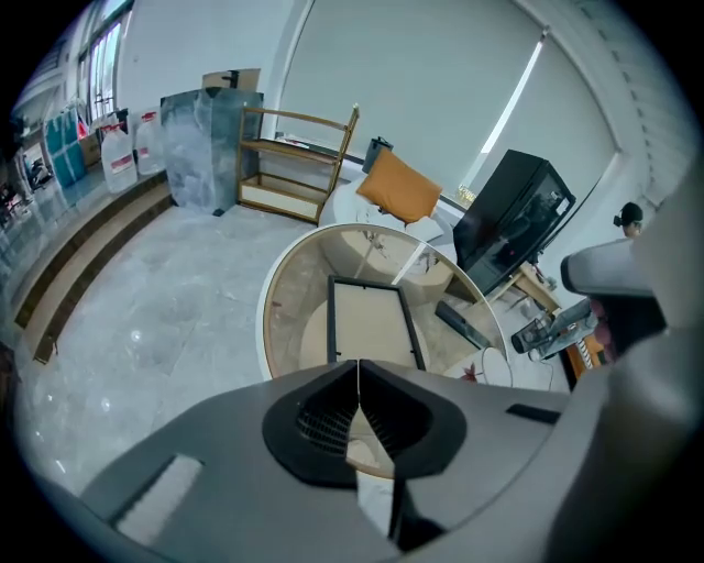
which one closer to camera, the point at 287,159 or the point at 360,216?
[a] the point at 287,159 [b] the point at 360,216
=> b
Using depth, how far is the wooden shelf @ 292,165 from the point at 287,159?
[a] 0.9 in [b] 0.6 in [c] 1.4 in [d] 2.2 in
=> d
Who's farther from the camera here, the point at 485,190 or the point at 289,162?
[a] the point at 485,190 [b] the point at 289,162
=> b
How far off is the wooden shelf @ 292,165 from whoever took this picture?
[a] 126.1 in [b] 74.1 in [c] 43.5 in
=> c
